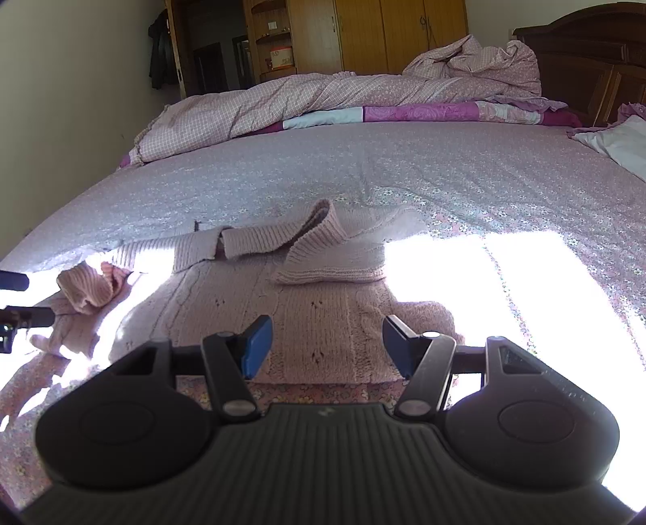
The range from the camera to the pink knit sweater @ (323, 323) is 200 millimeters.
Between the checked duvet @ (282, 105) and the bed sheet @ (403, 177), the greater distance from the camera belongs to the checked duvet.
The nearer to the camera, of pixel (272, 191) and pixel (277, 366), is pixel (277, 366).
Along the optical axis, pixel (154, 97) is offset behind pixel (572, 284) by 2090 millimeters.
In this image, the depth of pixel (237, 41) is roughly 2809 millimeters.
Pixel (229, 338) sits 93 millimeters from the camera.
